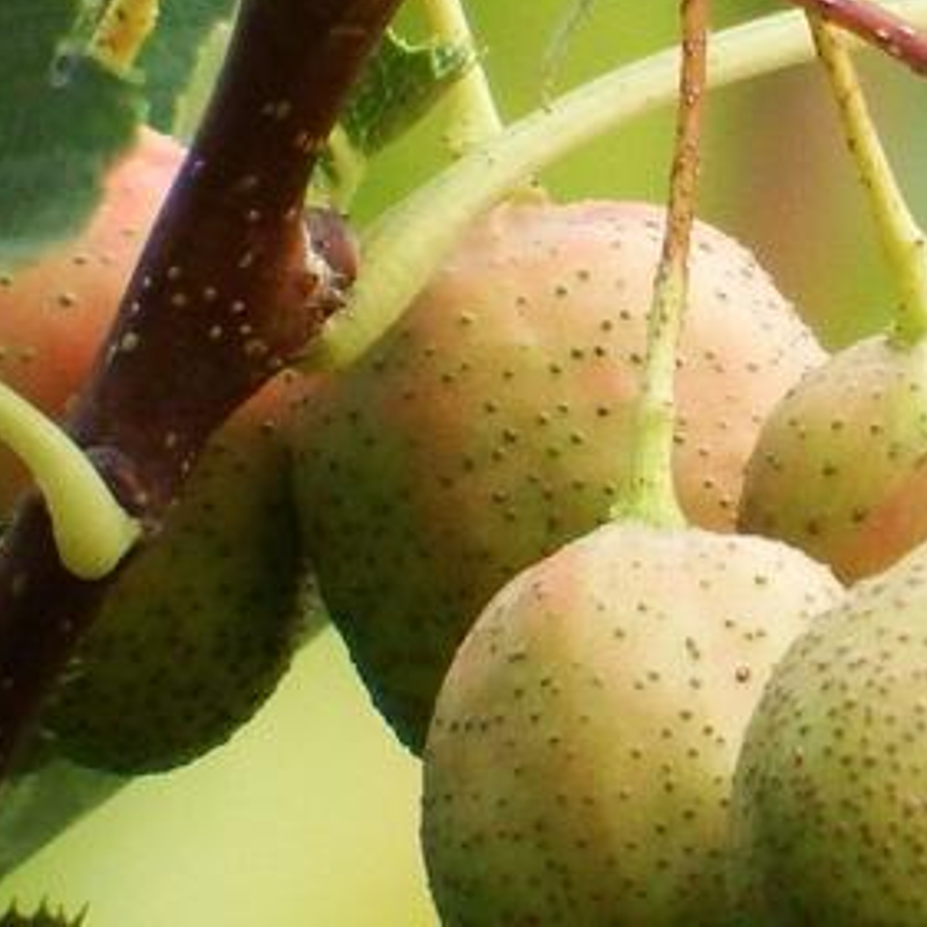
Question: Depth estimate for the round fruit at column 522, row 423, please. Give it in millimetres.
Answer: About 166 mm.

